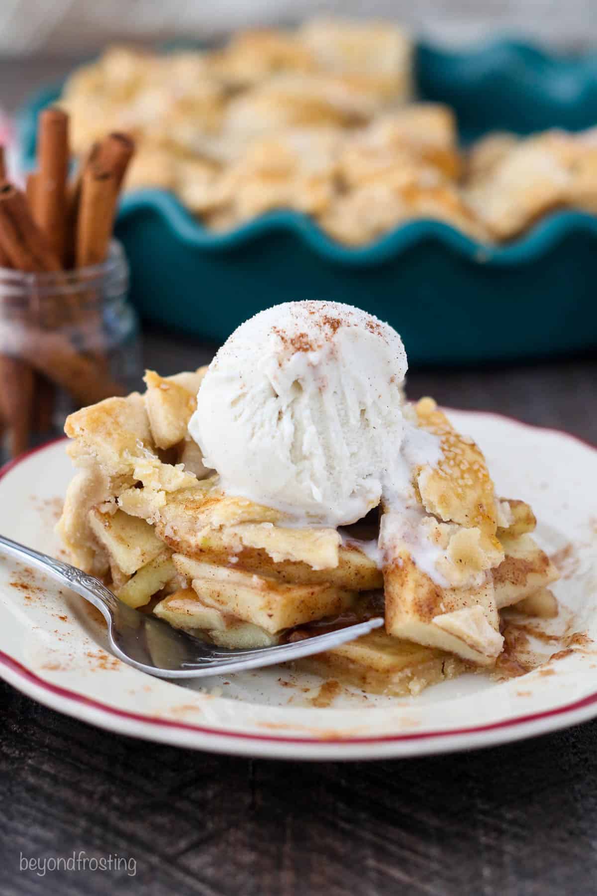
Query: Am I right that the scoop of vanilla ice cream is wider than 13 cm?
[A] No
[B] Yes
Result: A
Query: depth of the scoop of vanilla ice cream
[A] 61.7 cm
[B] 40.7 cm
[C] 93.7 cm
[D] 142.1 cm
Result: B
